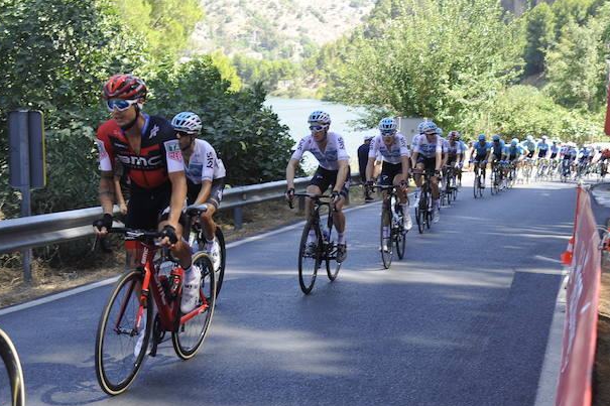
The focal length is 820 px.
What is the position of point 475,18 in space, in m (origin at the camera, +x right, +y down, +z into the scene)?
(8.45, -9.15, 40.32)

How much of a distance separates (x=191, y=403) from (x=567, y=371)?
8.01 ft

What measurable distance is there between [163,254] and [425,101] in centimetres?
3408

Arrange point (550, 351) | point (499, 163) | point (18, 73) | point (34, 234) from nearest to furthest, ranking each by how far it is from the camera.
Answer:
point (550, 351), point (34, 234), point (18, 73), point (499, 163)

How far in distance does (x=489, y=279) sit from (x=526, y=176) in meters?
27.8

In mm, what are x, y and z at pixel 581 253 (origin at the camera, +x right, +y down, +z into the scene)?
(2375, 432, 7059)

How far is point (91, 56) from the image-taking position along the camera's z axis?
58.4ft

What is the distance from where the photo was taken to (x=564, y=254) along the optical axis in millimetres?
11432

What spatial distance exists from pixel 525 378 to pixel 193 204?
136 inches

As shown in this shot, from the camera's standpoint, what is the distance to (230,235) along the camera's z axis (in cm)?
1416

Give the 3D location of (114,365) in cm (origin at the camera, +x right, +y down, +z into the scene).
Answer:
(-124, 105, 539)

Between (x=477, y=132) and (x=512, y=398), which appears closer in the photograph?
(x=512, y=398)

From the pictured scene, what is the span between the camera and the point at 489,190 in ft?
95.1

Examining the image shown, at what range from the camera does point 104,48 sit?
1811cm

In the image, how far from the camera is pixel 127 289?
215 inches

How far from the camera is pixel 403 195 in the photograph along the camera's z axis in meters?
11.4

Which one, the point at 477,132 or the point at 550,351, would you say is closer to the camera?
the point at 550,351

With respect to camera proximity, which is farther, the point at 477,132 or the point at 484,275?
the point at 477,132

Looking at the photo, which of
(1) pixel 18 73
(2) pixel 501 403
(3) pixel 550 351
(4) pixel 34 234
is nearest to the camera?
(2) pixel 501 403

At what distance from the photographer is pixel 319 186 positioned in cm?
996

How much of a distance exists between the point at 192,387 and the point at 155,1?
3894cm

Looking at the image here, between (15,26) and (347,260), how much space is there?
9723 mm

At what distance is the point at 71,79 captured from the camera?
1749cm
